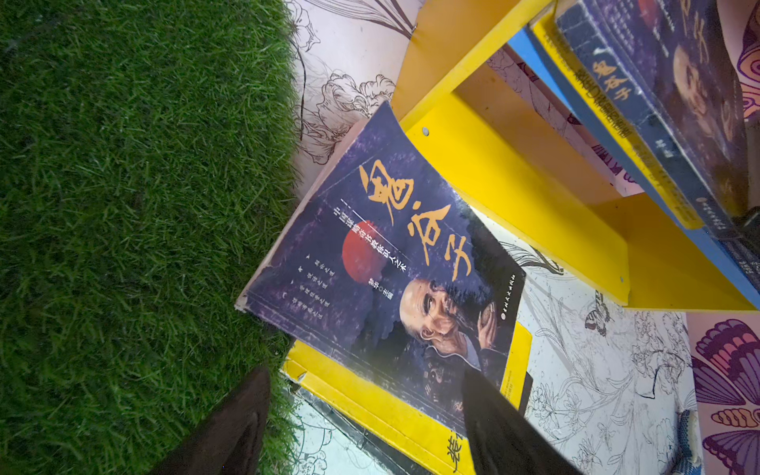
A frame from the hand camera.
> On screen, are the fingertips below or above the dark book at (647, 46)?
Below.
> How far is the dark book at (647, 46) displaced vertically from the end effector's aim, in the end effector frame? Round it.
Up: 0.11 meters.
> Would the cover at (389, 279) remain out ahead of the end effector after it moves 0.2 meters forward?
No.
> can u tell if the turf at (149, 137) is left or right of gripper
Left.
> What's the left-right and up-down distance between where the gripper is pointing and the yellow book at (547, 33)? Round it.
Right: 0.10 meters; up: 0.11 meters.
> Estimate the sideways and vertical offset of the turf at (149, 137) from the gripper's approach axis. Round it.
Left: 0.13 meters; up: 0.06 meters.
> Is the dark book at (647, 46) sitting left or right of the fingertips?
Right.
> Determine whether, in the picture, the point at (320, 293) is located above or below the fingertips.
Above.
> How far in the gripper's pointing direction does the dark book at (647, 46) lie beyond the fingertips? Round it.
Approximately 0.10 meters.
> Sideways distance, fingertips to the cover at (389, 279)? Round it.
Right: 0.02 meters.
